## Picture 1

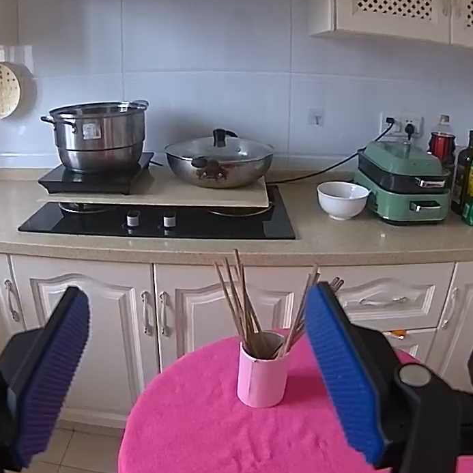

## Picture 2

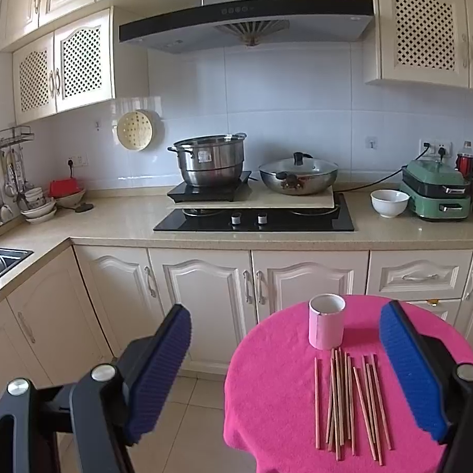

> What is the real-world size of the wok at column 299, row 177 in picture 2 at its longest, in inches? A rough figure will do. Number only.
12
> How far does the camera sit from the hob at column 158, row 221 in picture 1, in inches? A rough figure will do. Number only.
46
